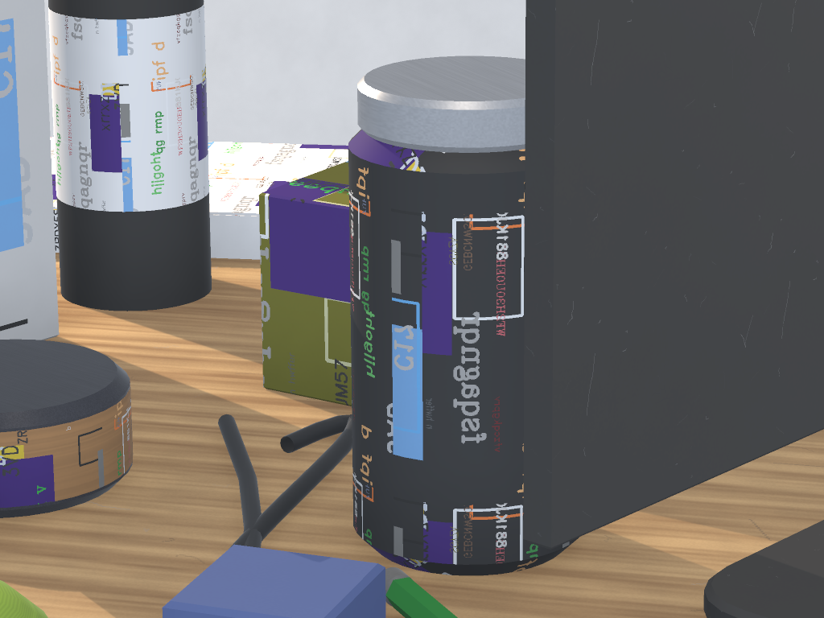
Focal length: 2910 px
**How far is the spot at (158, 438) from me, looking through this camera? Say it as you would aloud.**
Ninety-nine centimetres.

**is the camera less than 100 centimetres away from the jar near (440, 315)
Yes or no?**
Yes.

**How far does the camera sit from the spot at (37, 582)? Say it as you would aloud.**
Eighty-seven centimetres.

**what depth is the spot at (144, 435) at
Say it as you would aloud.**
Ninety-nine centimetres.

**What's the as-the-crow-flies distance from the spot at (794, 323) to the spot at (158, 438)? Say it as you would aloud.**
Thirty-five centimetres.

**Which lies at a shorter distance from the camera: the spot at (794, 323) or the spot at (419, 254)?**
The spot at (794, 323).

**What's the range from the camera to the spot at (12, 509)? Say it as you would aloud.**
Ninety-one centimetres.

